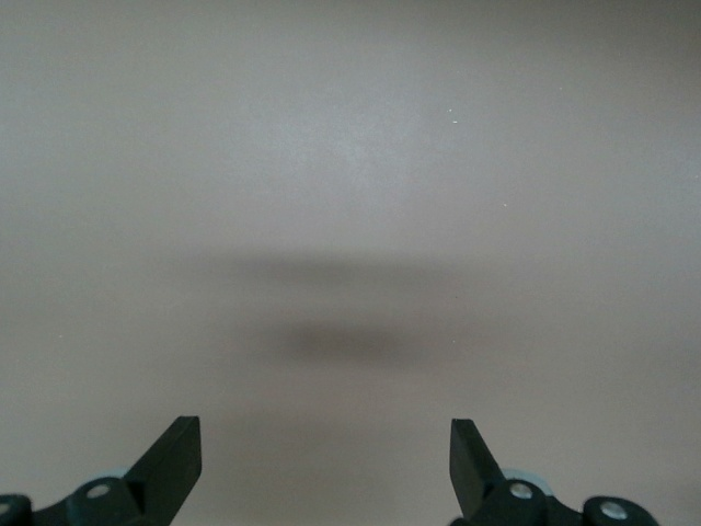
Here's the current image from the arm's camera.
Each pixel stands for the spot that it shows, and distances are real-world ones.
| Euclidean distance the point at (673, 499) to the point at (443, 281) | 40.5 cm |
| measured depth of the point at (529, 167) | 46.1 cm |
| measured depth of the point at (684, 114) | 45.7 cm |
| camera depth of the point at (399, 284) | 48.1 cm |
| the point at (249, 289) camera range | 47.9 cm |
